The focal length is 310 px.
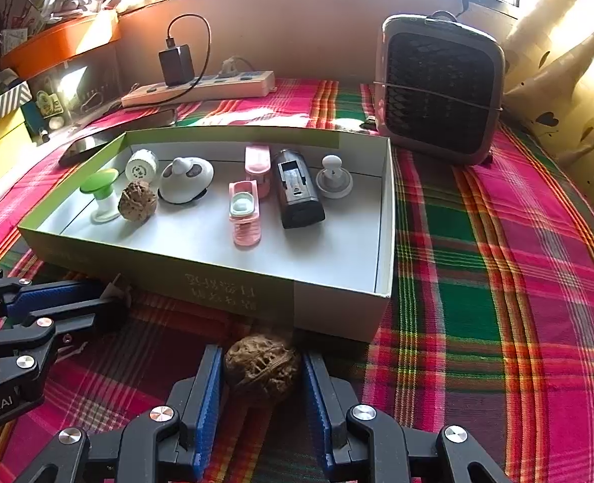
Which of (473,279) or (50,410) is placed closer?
(50,410)

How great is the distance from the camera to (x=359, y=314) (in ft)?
0.403

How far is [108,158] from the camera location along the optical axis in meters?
0.242

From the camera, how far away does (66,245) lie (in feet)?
0.485

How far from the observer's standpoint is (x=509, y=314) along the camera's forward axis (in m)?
0.146

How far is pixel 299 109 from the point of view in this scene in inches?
14.55

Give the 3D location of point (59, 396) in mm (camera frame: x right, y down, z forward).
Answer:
(-120, 77, 109)

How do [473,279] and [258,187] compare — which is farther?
[258,187]

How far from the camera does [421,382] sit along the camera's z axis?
0.122m

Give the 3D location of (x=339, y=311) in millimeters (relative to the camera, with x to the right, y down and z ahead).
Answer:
(18, 28, 124)

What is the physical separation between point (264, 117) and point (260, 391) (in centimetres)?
31.5

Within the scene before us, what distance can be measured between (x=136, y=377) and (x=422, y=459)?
126mm

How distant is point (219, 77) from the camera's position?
43.5 centimetres

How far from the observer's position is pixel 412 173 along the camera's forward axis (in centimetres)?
25.0

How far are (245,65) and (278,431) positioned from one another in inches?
20.95

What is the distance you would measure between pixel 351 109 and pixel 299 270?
0.283m

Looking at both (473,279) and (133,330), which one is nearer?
(133,330)

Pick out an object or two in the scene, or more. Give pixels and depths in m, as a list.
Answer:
- power strip [206, 85]: 0.413 m
- small pink heater [442, 90]: 0.223 m
- brown walnut [261, 374]: 0.099 m
